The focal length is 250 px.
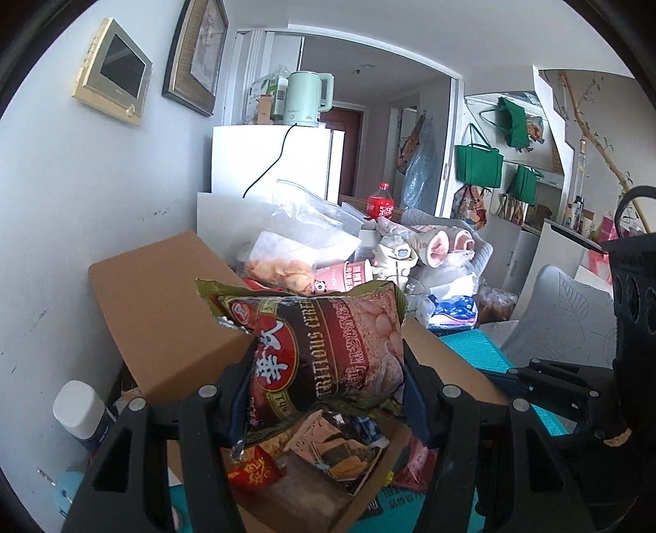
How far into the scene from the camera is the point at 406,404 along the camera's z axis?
3.39 inches

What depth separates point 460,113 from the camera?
1.481 meters

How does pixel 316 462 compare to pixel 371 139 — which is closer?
pixel 316 462

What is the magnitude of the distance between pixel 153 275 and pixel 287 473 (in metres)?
0.334

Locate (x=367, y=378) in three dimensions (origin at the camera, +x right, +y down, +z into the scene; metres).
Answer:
(0.015, 0.036, 0.084)

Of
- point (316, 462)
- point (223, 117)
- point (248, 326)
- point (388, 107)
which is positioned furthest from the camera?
point (388, 107)

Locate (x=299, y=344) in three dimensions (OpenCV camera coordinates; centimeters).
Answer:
(-0.9, 2.2, 8.1)

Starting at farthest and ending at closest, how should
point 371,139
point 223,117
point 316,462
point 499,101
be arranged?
1. point 371,139
2. point 499,101
3. point 223,117
4. point 316,462

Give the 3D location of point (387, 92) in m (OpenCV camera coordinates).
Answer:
(0.716, -2.185, 2.316)

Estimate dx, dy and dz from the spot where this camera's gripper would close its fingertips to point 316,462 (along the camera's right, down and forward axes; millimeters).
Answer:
(-11, 171, 94)

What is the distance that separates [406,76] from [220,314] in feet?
8.639

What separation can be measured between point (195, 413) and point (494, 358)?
1.816 ft

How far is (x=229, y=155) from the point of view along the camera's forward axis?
811 millimetres

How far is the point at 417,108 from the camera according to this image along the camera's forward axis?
6.598 ft

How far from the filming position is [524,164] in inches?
69.25

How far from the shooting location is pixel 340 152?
36.27 inches

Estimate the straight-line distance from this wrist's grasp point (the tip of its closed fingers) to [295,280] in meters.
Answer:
0.389

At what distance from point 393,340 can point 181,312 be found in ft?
1.010

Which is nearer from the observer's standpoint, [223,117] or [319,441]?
[319,441]

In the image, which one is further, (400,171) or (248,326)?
(400,171)

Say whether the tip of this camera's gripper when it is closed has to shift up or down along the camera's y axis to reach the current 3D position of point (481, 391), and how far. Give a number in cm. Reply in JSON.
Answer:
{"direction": "down", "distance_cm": 3.3}

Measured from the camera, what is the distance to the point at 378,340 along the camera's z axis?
0.092 meters

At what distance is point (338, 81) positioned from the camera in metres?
2.196

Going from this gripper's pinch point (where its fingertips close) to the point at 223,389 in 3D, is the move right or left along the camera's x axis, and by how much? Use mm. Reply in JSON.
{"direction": "left", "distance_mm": 35}

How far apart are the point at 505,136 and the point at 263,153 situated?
2121 millimetres

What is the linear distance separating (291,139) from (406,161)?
1711 millimetres

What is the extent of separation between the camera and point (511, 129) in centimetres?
142.9
